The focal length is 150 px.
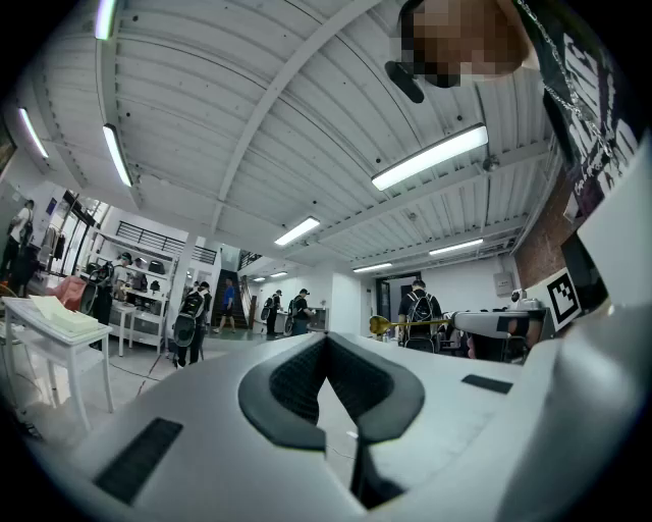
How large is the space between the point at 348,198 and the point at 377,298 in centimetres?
484.0

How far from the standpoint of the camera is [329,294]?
448.2cm

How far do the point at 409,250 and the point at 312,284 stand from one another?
314.0cm

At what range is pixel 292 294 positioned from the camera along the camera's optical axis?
5.55 metres

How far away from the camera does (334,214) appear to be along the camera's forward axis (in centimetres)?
276.1

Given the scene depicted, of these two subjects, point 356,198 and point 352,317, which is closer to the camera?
point 356,198

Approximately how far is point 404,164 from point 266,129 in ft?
4.88

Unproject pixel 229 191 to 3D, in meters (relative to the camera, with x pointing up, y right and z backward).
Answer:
(1.138, -1.575, -2.212)

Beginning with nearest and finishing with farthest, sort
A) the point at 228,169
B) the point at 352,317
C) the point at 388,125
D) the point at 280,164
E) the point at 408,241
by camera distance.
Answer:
1. the point at 388,125
2. the point at 228,169
3. the point at 280,164
4. the point at 408,241
5. the point at 352,317

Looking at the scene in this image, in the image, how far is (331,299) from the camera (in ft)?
14.40

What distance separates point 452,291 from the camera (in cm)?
425.7

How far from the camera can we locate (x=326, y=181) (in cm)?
204.5

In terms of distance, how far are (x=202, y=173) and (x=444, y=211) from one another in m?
4.12

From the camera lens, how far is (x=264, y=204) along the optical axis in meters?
2.57

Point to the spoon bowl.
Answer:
[380,325]

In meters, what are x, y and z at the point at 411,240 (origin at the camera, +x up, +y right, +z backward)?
(0.473, 2.136, -3.482)

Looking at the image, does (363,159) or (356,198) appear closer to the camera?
(363,159)

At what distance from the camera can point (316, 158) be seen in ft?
5.54
